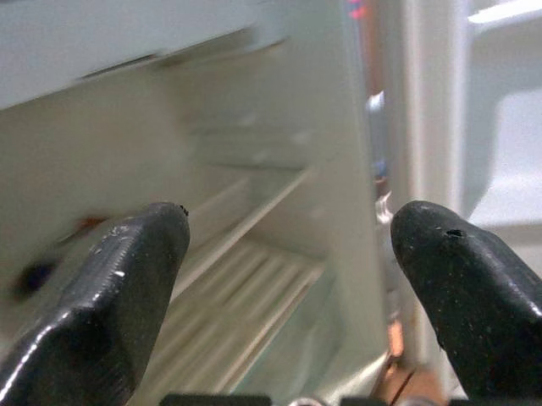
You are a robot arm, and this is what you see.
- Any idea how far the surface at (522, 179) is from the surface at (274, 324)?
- I get 34.7 centimeters.
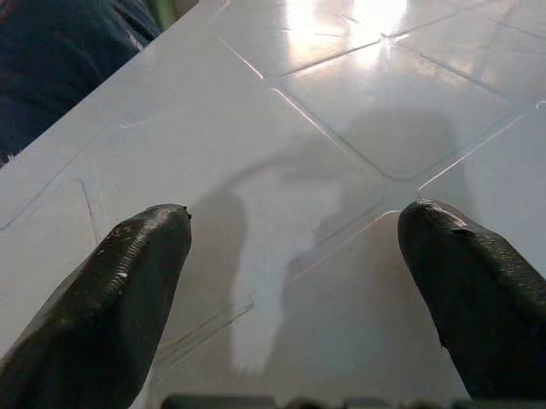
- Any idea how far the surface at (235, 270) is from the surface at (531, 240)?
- I get 9.9 centimeters.
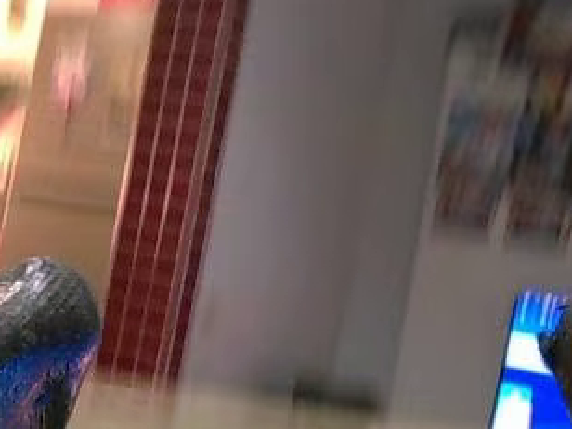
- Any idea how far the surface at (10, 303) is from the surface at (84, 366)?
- I get 2.0 centimeters.
